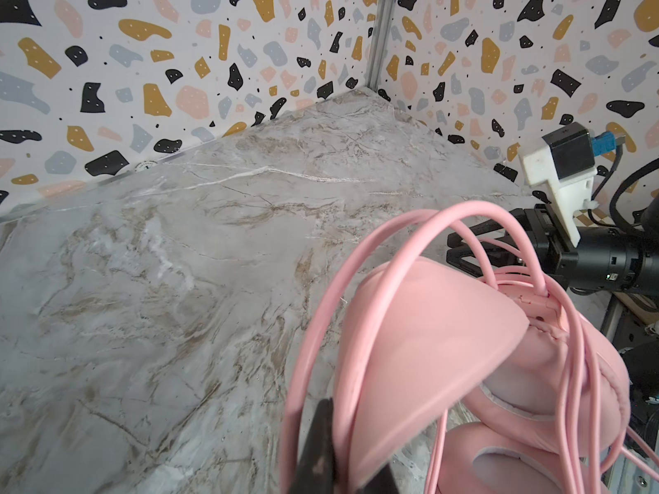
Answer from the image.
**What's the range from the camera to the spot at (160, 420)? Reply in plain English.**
Approximately 11.7 inches.

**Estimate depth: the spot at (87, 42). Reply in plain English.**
The depth is 16.1 inches.

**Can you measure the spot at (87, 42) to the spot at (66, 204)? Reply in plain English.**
8.4 inches or so.

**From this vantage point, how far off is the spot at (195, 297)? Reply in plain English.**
Roughly 14.9 inches from the viewpoint.

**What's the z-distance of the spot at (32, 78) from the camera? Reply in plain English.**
The spot at (32, 78) sits about 15.5 inches away.

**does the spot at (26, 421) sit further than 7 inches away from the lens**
yep

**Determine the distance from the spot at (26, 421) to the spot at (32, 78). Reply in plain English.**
About 15.2 inches.

